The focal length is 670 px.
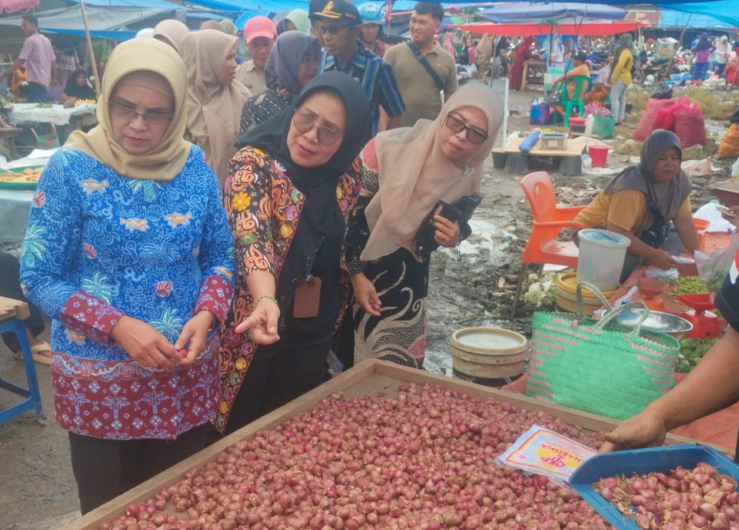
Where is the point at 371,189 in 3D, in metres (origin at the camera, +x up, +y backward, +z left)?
(0.34, -2.96, -0.01)

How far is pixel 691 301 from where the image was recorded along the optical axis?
394cm

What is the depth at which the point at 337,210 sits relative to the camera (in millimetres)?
2511

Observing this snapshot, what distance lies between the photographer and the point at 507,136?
44.1 ft

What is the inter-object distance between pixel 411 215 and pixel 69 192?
4.79ft

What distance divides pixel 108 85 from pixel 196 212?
0.44 m

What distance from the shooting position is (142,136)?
74.3 inches

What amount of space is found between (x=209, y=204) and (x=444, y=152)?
116cm

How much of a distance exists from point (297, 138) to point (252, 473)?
109cm

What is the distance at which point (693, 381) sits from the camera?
1.71 m

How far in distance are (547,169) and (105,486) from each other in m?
9.69

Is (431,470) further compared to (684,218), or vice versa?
(684,218)

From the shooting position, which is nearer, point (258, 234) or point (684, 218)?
point (258, 234)

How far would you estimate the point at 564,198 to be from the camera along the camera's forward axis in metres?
9.17

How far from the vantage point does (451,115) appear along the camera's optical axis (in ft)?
9.15

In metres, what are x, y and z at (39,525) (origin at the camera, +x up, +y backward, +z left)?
(-1.23, -3.11, 1.57)

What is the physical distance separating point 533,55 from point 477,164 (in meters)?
25.9

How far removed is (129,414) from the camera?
200 centimetres

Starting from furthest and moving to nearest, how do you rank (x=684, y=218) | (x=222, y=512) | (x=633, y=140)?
(x=633, y=140)
(x=684, y=218)
(x=222, y=512)

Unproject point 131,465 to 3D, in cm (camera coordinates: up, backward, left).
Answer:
(-65, -213, 77)

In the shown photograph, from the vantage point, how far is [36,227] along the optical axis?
5.92ft

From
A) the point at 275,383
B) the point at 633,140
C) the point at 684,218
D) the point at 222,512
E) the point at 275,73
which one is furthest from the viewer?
the point at 633,140

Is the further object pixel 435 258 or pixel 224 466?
pixel 435 258
